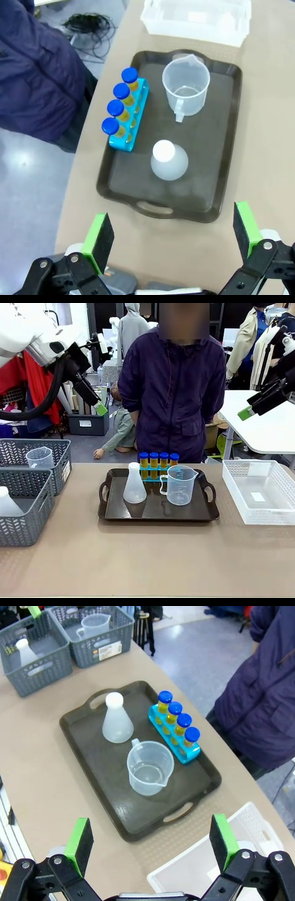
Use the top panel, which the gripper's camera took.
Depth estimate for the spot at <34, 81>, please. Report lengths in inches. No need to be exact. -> The depth is 21 in.
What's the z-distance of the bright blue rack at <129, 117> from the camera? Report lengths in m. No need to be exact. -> 0.49 m.
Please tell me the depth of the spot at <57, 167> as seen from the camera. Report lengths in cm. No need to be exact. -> Its depth is about 156 cm.
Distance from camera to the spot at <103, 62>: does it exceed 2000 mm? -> No.
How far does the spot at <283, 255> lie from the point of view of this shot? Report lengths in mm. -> I'd say 83 mm.
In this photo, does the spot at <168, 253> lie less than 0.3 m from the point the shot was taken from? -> No.
